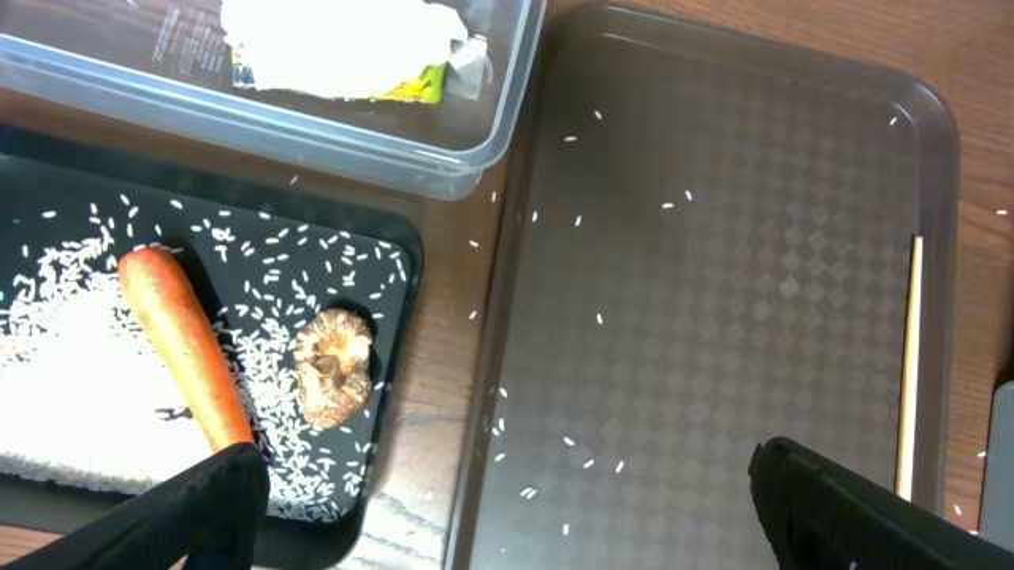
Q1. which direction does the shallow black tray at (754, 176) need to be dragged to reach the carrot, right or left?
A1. left

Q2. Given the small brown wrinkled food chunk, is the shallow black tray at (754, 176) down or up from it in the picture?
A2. up

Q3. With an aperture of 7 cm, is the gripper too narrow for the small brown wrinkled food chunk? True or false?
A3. false

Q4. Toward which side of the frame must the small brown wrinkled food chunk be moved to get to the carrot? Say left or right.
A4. left

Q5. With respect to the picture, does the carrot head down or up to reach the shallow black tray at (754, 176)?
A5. up

